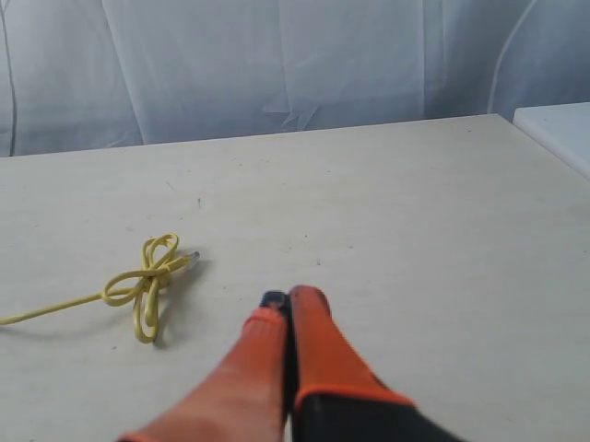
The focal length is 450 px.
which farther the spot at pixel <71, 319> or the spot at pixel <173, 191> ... The spot at pixel <173, 191>.
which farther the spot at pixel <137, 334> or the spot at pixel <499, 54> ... The spot at pixel <499, 54>.
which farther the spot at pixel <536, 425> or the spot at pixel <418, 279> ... The spot at pixel <418, 279>.
